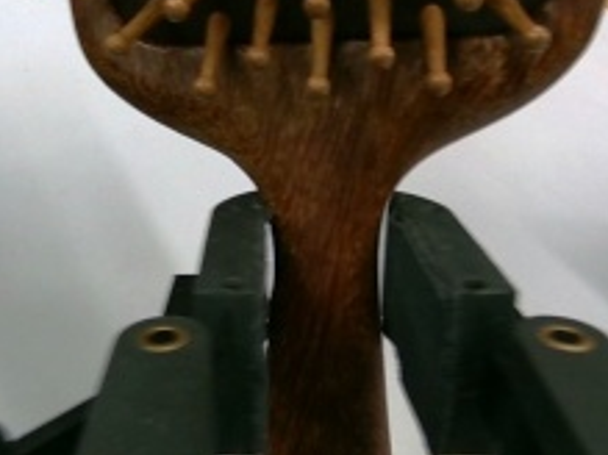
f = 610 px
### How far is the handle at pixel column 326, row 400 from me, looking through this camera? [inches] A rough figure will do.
3

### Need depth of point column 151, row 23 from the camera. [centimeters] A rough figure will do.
8

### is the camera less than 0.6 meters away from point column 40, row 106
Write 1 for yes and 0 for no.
1

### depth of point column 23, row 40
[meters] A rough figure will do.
0.34

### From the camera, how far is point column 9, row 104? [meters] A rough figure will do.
0.30

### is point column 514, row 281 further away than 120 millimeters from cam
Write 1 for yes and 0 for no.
1

